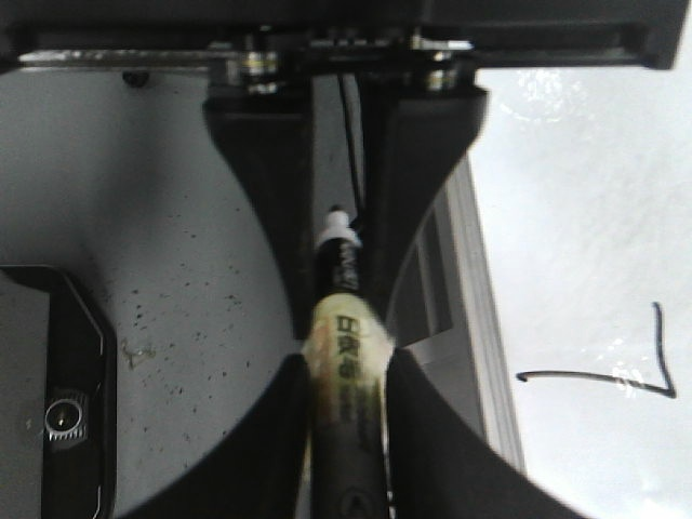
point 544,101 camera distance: 33 cm
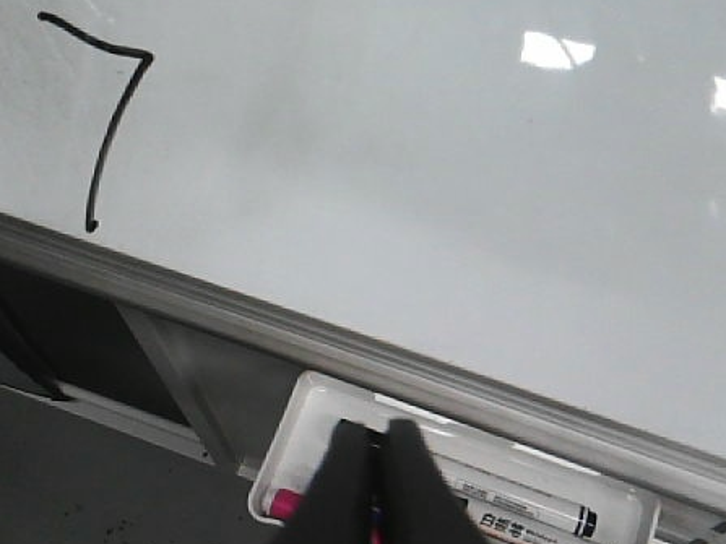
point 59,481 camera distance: 114 cm
